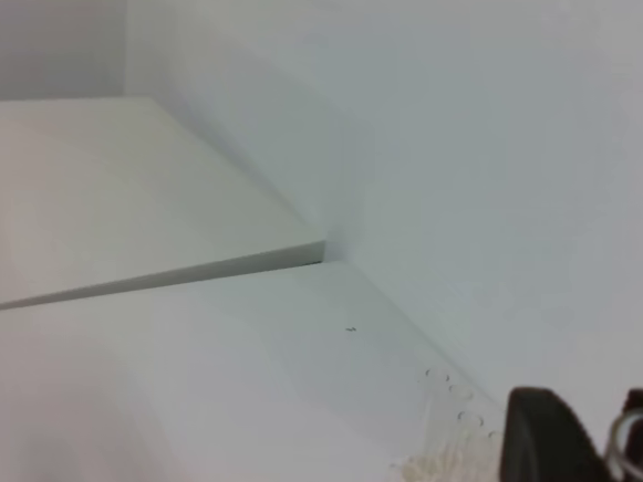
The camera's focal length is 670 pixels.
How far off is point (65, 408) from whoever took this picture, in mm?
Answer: It's 568 millimeters away.
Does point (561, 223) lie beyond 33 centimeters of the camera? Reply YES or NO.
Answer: YES
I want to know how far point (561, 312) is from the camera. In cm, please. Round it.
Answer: 62 centimeters or so.
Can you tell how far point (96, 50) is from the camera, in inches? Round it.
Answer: Approximately 53 inches.
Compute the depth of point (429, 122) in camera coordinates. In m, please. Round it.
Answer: The depth is 0.73 meters.
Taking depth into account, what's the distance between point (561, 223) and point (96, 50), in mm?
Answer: 1062 millimeters or so.
